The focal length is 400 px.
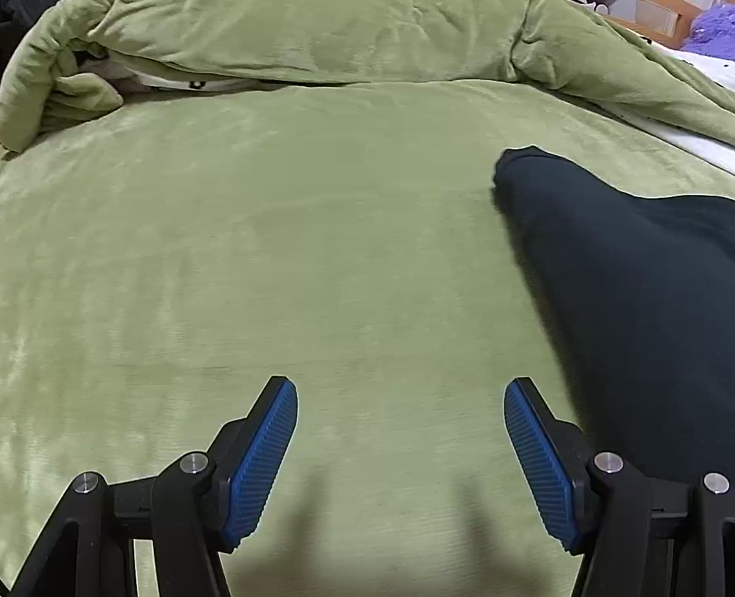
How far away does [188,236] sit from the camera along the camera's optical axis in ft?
0.983

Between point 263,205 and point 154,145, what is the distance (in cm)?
22.0

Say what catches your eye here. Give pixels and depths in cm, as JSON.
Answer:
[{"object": "dark garment", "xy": [683, 338], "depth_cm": 15.4}]

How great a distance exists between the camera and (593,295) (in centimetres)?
20.3

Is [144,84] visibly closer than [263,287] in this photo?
No

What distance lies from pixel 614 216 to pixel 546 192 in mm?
54

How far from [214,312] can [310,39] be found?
0.435m

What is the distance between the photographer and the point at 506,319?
9.53 inches

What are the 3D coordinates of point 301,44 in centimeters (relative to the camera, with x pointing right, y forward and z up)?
(-10.1, 47.3, 35.5)

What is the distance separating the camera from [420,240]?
11.41 inches

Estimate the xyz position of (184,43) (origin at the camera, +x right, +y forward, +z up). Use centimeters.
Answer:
(-27.3, 44.1, 35.9)

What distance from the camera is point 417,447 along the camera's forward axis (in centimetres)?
19.2

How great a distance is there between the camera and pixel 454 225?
0.985 feet

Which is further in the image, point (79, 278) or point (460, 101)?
point (460, 101)

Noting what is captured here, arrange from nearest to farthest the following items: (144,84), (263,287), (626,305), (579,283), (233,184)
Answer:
(626,305) < (579,283) < (263,287) < (233,184) < (144,84)

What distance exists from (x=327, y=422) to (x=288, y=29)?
20.77 inches

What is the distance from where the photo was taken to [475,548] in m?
0.156

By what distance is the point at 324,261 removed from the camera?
0.277 metres
